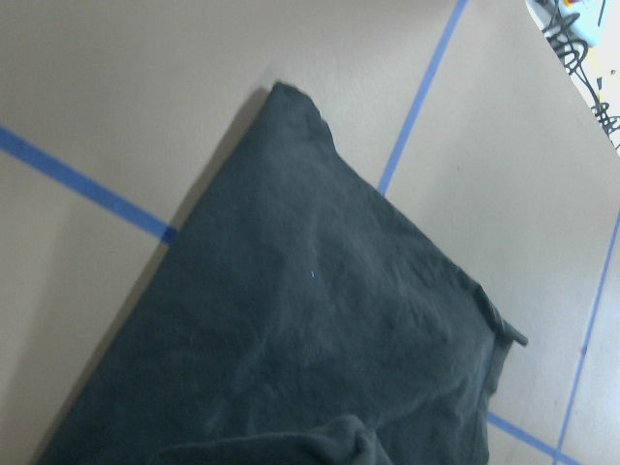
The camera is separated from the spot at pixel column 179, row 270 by 26.4 cm.
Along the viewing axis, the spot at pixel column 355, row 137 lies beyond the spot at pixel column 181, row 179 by 7.8 cm.
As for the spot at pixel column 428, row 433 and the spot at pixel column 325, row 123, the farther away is the spot at pixel column 428, row 433.
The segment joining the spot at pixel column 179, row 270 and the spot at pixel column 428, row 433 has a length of 26.6 cm.
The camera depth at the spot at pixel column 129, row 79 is 25.5 cm.
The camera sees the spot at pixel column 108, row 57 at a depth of 24.9 cm.
